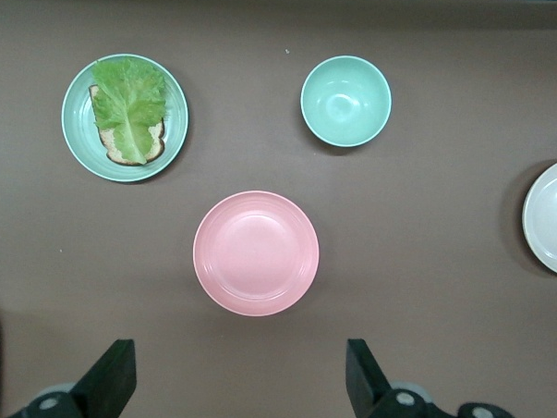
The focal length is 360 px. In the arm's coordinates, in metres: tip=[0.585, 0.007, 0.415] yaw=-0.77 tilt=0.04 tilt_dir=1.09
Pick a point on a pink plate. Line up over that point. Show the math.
Pink plate: pixel (256, 252)
Going straight down, the gripper lands at: (261, 236)
Gap right in the image ≈ -0.008 m
Gap up in the image ≈ -0.026 m
Image right, in the arm's axes = (cos(yaw), sin(yaw)) = (cos(-0.77), sin(-0.77)) = (0.718, -0.696)
Image up, in the arm's axes = (-sin(yaw), cos(yaw)) = (0.696, 0.718)
Move = gap right × image right + gap up × image up = -0.008 × (0.718, -0.696) + (-0.026) × (0.696, 0.718) = (-0.024, -0.013) m
New position = tip + move = (0.585, 0.007) + (-0.024, -0.013) = (0.561, -0.006) m
Length of the move = √((-0.024)² + (-0.013)²) = 0.027 m
Already lined up (within 0.02 m)? 0.027 ≥ 0.02, so no
